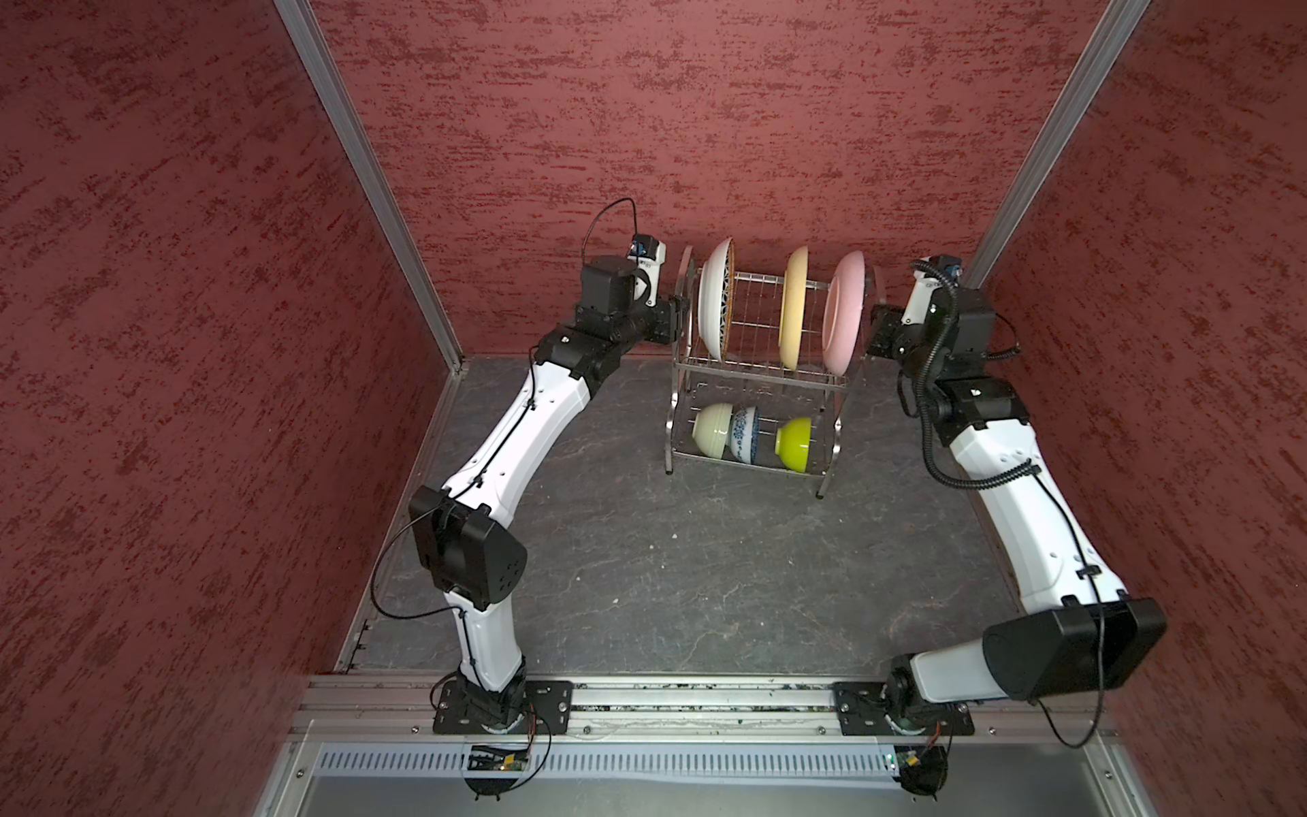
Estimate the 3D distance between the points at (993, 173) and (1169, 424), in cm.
52.1
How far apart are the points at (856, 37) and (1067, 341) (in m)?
0.602
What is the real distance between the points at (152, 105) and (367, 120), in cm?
34.7
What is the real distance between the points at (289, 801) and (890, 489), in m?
1.102
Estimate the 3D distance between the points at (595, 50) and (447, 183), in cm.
37.1
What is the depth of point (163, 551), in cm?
54.9
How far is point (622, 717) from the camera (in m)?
0.750
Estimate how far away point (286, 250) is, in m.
0.720
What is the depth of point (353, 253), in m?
0.878
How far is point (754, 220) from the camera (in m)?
0.971
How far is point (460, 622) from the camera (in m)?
0.561
